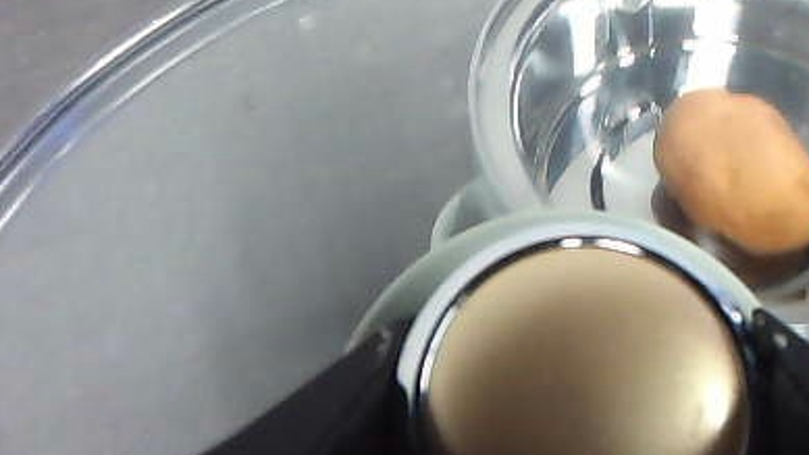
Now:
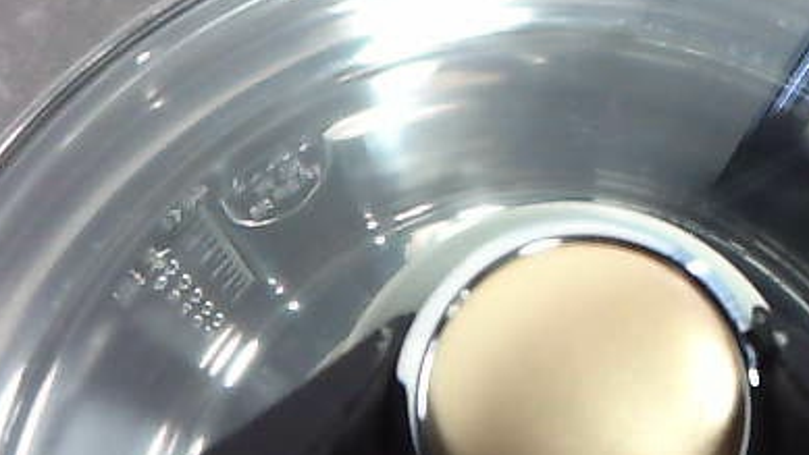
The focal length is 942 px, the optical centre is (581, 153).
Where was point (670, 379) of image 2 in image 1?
moved
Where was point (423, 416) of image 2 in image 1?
moved
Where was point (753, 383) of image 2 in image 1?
moved
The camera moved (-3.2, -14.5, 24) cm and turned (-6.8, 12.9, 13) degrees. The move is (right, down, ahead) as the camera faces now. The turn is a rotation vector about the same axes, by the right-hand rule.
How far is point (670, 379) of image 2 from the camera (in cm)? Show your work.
Match in image 1: it moved, so can't triangulate
Estimated depth ~ 10.6 cm
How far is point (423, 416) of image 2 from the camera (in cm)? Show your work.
Match in image 1: it moved, so can't triangulate
Estimated depth ~ 10.6 cm
